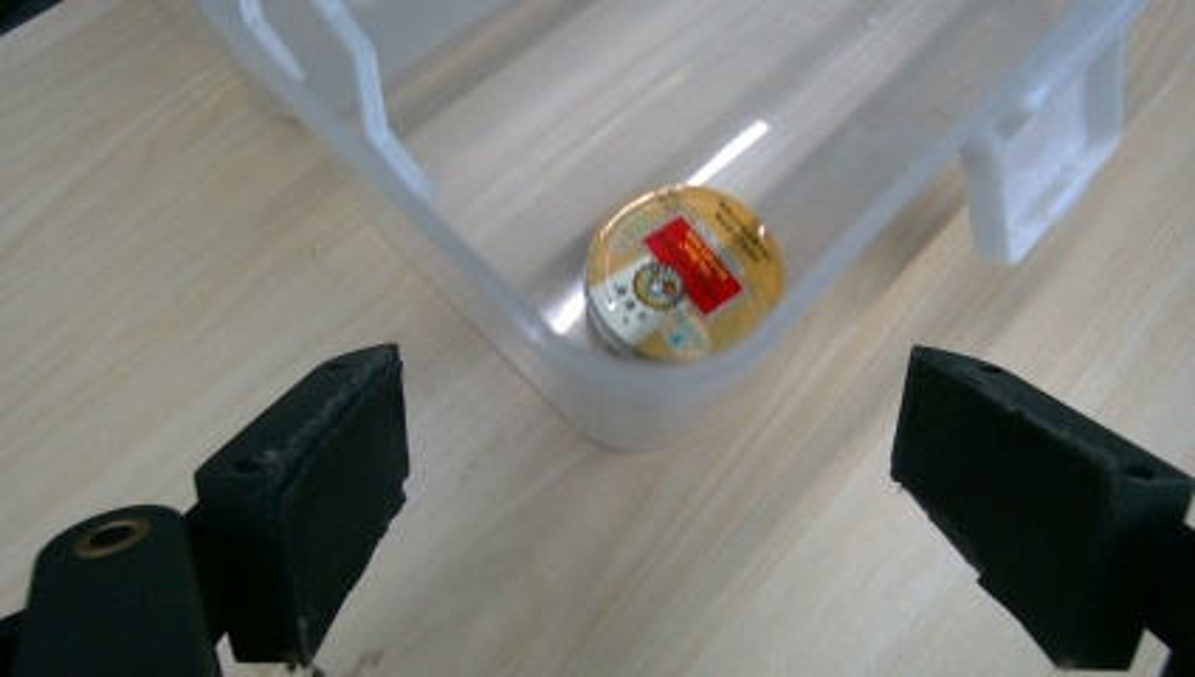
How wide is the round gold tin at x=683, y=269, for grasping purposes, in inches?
2.7 inches.
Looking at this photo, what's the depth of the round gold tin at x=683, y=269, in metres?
0.214 metres.
